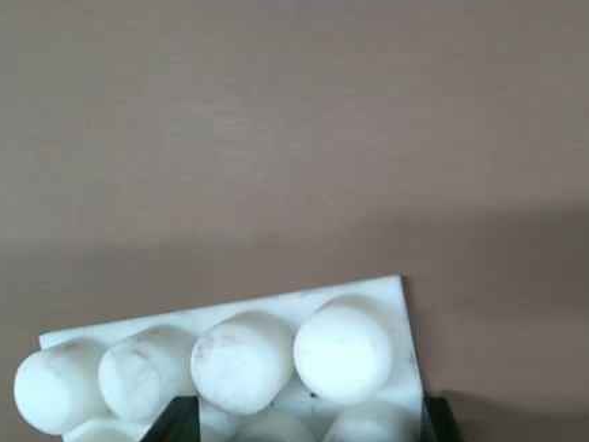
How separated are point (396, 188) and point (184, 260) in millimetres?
73

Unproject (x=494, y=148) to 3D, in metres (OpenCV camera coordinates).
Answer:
(0.055, -0.020, 0.141)

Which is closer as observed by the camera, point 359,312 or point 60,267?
point 359,312

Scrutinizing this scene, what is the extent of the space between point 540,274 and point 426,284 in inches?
1.25

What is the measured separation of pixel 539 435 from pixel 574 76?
0.328 feet

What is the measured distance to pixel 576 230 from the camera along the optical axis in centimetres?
13.5

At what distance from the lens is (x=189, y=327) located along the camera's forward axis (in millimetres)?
172

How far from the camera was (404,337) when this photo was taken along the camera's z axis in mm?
148

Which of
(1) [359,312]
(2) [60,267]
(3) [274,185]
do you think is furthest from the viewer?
(2) [60,267]

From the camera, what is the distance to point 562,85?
134mm

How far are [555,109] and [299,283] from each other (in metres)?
0.088

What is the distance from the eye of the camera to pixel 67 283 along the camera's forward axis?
0.191 m

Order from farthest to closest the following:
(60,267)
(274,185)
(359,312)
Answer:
(60,267) > (274,185) > (359,312)

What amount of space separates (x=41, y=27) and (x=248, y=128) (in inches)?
3.26

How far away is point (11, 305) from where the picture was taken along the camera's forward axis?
199 millimetres

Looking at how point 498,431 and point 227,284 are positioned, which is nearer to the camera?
point 498,431

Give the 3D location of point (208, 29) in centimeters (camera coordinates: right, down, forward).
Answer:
(-2.6, -5.9, 16.7)

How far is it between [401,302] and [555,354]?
0.045m

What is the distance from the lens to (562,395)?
5.46 inches

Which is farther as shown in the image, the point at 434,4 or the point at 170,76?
the point at 170,76

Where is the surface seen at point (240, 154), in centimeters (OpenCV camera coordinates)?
(-1.6, -2.1, 16.6)

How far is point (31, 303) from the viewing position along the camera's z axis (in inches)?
7.72

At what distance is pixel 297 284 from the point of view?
16.3 cm
